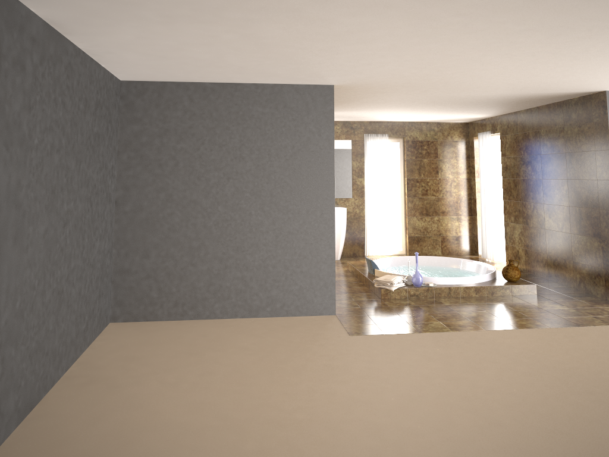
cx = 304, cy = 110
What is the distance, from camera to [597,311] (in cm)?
564

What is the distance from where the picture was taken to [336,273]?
783 centimetres

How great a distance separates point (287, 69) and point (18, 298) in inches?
113

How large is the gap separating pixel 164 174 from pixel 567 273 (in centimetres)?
544

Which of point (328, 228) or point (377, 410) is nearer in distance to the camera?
point (377, 410)

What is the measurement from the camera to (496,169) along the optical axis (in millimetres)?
9568

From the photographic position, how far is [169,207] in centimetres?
543

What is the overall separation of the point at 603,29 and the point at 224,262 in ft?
13.4

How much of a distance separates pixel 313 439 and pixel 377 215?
6748 mm

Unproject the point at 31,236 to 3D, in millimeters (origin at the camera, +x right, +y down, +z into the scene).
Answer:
(-1715, 792, 3226)

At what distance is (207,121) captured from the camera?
5596 mm

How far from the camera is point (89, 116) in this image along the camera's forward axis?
4421 mm

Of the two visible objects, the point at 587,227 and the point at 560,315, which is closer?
the point at 560,315

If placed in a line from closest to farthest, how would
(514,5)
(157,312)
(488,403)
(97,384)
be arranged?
(514,5) < (488,403) < (97,384) < (157,312)

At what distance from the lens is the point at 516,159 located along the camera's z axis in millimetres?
8223

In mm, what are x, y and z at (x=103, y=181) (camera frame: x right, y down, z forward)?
(-1918, 678, 4911)

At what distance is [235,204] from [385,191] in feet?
15.3

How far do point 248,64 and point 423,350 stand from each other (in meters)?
2.93

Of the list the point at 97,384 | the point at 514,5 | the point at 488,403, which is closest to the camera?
the point at 514,5

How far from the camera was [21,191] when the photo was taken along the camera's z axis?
10.1 ft

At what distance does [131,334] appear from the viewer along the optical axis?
485cm

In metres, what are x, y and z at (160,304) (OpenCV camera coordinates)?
(-1.49, 2.01, 5.30)

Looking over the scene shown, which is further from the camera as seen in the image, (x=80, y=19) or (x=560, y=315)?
(x=560, y=315)
